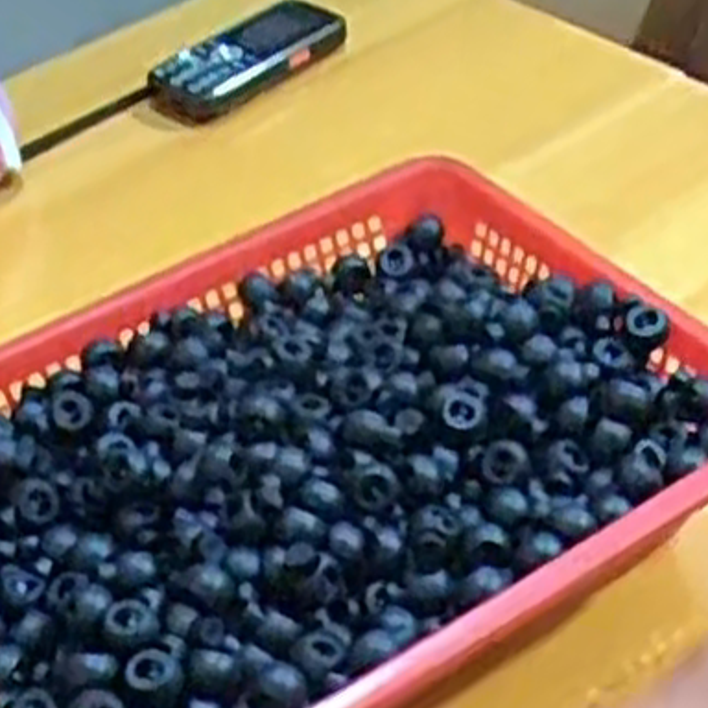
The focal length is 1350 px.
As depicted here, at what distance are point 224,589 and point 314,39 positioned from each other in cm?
44.2

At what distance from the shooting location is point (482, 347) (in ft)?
1.63

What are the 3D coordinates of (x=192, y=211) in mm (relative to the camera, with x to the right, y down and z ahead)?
(-94, -82, 800)

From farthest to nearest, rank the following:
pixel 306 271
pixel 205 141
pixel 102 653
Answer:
pixel 205 141
pixel 306 271
pixel 102 653

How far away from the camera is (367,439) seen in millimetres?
464

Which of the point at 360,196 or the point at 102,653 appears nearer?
the point at 102,653

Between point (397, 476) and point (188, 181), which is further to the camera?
point (188, 181)

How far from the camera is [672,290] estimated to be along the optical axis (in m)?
0.66

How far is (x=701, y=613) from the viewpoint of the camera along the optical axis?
1.574ft

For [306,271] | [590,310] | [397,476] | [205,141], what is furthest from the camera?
[205,141]

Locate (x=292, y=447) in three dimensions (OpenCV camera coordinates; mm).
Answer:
(-21, 32, 463)

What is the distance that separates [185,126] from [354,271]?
0.24 meters

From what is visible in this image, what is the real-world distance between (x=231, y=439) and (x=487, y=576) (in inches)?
4.05

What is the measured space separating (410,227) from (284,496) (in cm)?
18.7

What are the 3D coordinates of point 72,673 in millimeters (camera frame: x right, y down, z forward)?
(-85, 97, 400)

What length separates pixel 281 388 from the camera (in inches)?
19.33

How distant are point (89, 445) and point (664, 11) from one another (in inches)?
28.61

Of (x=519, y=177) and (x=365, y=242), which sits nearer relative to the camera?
(x=365, y=242)

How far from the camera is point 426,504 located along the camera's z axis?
454 millimetres

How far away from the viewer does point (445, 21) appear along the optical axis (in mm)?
791

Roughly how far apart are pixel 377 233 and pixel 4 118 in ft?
0.78

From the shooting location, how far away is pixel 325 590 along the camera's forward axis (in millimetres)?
424

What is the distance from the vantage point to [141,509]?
1.500 ft
